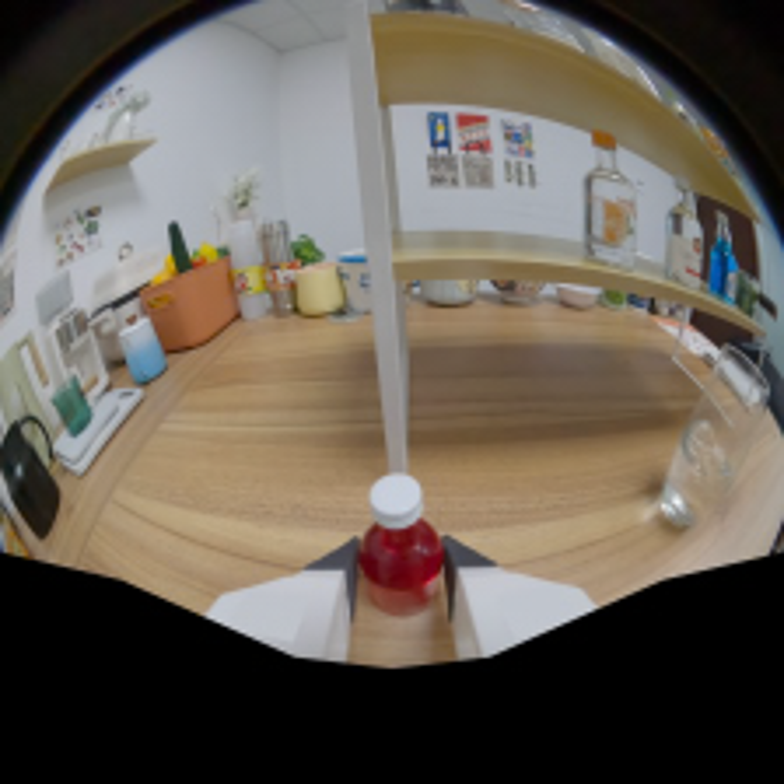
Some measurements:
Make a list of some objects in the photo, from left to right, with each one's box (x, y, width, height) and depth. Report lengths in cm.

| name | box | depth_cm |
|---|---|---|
| orange storage basket | [140, 259, 98, 91] | 45.9 |
| clear glass bottle | [262, 220, 32, 98] | 52.4 |
| yellow ceramic pot | [298, 262, 48, 53] | 52.3 |
| clear glass bottle | [584, 130, 53, 140] | 11.3 |

